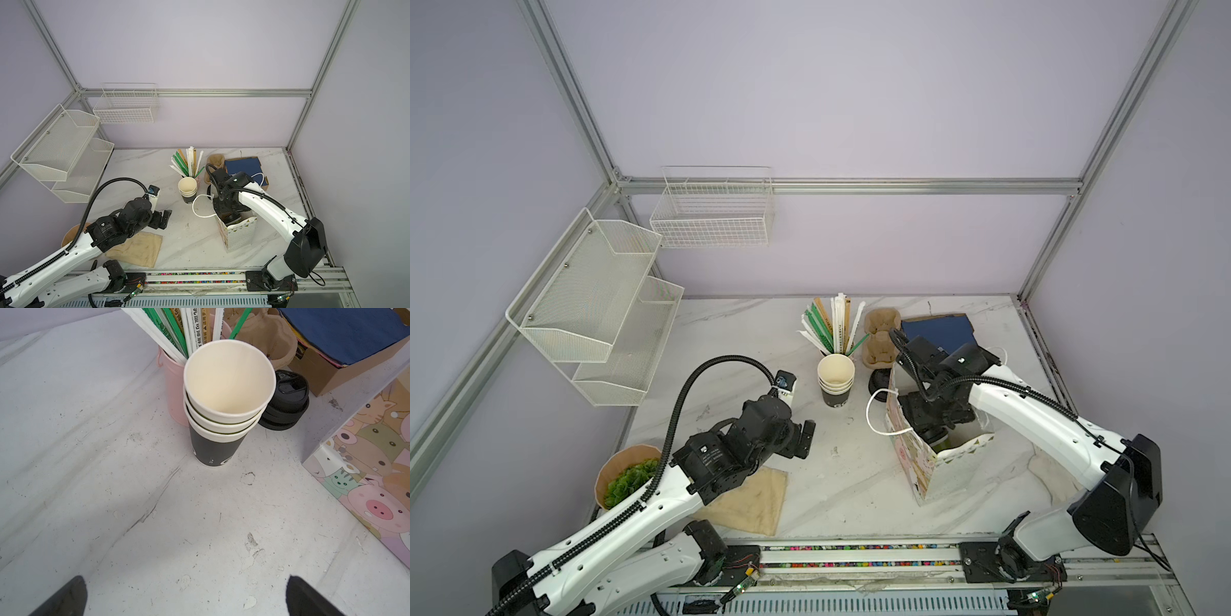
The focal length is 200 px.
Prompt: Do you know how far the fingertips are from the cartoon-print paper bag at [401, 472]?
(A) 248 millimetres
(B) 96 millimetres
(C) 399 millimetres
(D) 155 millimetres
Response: A

